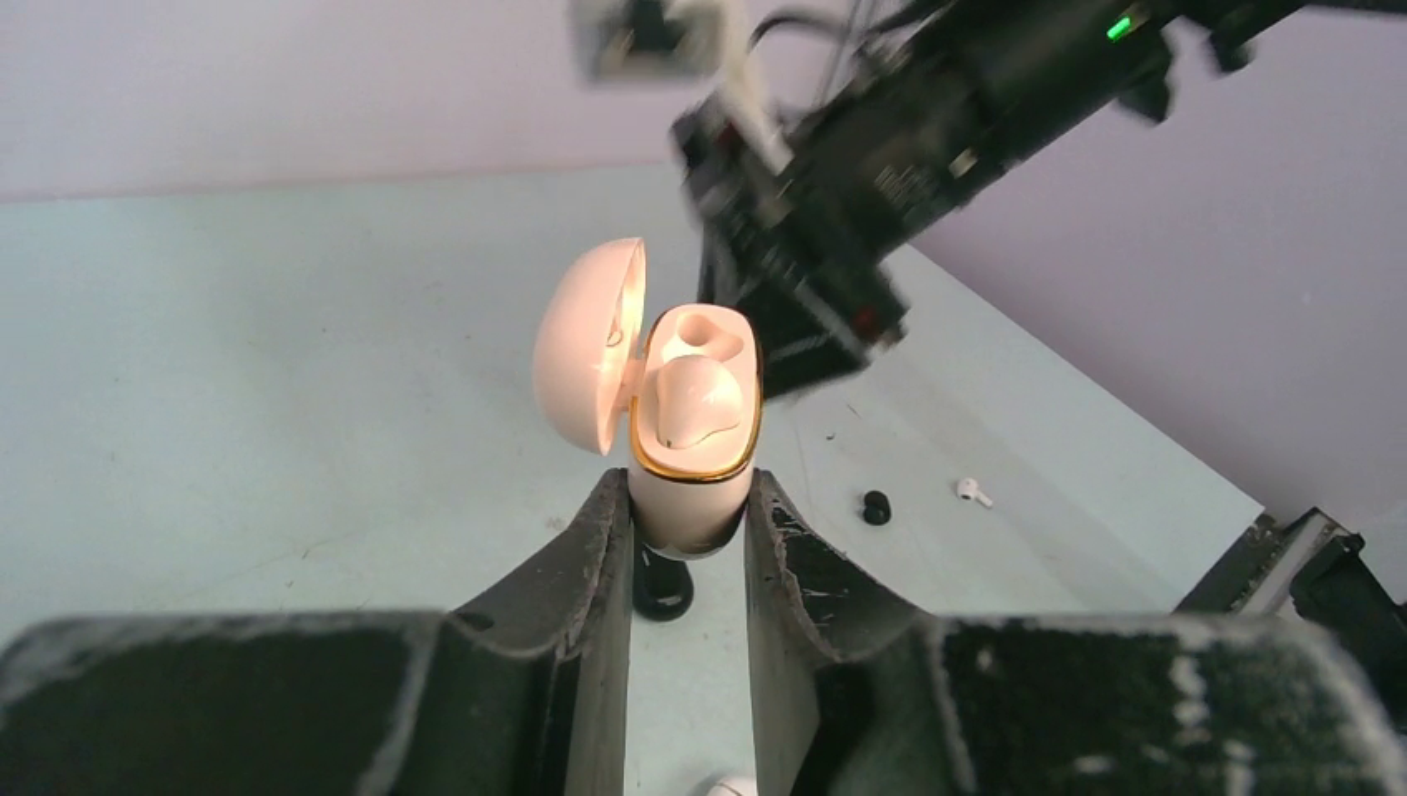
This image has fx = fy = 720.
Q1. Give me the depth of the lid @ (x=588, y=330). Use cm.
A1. 11.6 cm

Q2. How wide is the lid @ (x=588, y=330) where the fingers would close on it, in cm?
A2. 1.7 cm

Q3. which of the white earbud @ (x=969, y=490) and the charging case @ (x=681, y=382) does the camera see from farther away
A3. the white earbud

